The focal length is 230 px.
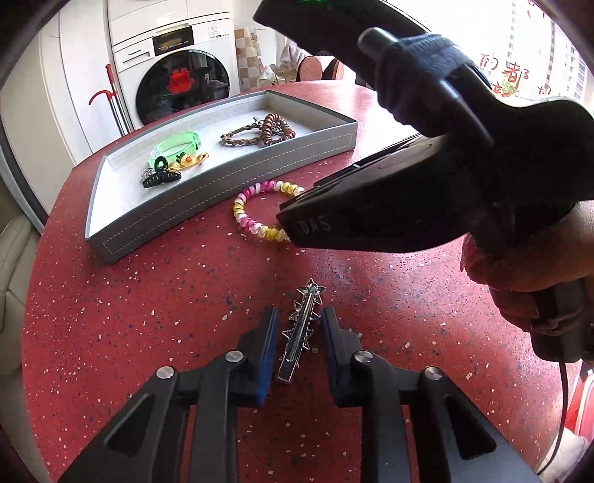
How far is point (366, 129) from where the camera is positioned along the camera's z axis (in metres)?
0.286

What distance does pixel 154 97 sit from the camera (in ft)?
2.420

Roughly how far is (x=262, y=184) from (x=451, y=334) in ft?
0.630

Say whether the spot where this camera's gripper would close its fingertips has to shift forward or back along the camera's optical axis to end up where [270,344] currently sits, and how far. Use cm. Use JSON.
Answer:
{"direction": "back", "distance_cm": 4.2}

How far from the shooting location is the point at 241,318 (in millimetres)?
129

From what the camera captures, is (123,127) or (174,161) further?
(123,127)

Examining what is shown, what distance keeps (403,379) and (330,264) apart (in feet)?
0.306

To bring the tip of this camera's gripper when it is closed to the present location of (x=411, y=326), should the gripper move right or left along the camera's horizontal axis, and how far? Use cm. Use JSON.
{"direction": "right", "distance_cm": 6.9}

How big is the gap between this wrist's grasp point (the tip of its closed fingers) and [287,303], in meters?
0.010

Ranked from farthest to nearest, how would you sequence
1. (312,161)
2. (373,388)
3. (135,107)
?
1. (135,107)
2. (312,161)
3. (373,388)

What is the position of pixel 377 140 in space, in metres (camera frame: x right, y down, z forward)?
(0.102, -0.150, 0.265)

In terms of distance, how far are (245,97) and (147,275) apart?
31.8cm

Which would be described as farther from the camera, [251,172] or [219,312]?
[251,172]

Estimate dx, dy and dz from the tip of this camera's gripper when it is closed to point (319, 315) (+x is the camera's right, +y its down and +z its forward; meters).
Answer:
(0.012, 0.001, -0.001)

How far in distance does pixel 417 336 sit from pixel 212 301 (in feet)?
0.423

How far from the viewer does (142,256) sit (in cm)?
15.6

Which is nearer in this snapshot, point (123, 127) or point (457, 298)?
point (457, 298)

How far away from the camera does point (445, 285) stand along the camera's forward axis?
14.0 centimetres

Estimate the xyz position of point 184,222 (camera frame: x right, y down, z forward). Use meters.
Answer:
(-0.098, -0.027, 0.177)

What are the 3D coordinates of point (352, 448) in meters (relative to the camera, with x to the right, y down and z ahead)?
(0.027, 0.100, 0.084)

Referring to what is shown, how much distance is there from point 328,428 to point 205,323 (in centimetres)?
9.3

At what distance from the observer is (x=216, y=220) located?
0.177 metres

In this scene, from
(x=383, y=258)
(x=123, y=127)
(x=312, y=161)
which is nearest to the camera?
(x=383, y=258)

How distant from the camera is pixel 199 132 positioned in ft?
0.932

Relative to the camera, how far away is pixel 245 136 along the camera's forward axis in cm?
26.0

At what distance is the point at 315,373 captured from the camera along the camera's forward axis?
11.0 cm
